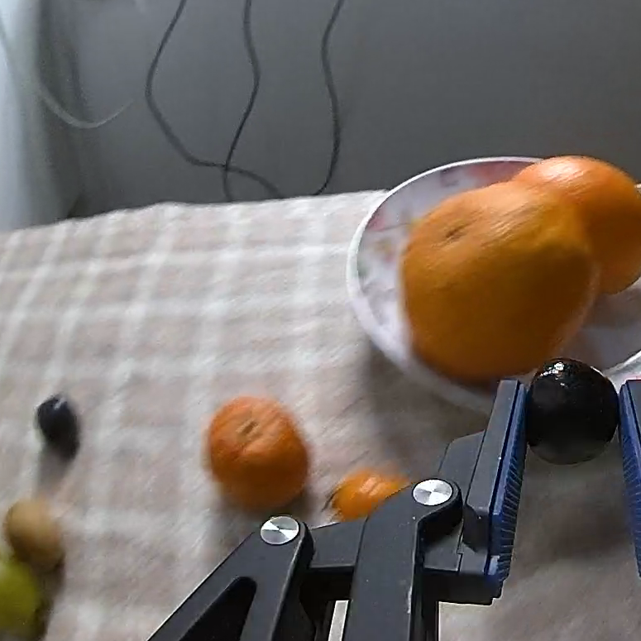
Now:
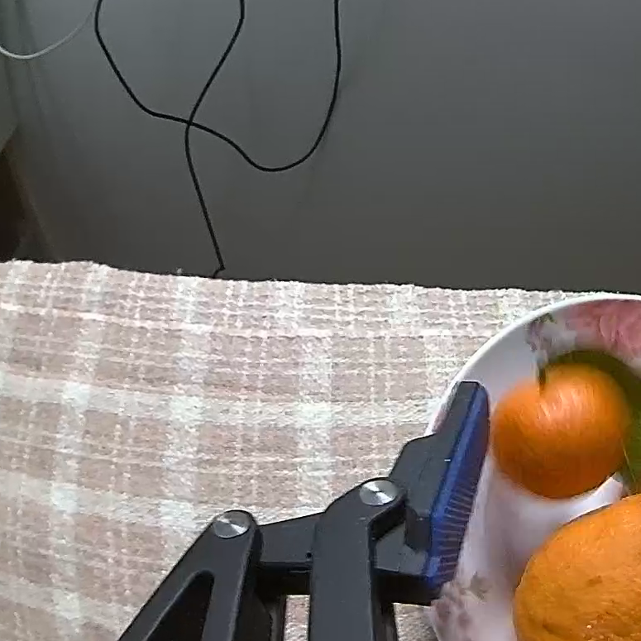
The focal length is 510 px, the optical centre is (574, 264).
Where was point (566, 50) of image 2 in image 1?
[507, 64]
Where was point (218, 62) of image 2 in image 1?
[244, 115]
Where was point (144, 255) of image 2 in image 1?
hidden
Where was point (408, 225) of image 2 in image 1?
hidden
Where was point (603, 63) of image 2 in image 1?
[540, 69]
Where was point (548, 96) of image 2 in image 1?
[503, 105]
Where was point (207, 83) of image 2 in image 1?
[237, 133]
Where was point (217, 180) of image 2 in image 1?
hidden
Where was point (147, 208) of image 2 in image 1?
hidden
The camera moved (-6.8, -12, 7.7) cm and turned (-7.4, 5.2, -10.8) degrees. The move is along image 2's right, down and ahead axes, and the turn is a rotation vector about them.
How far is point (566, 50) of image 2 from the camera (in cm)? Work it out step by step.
Match in image 1: (507, 64)
Lens distortion: too large to triangulate
Depth ~ 43.6 cm
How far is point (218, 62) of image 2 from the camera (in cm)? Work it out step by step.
Match in image 1: (244, 115)
Lens distortion: too large to triangulate
Depth ~ 31.2 cm
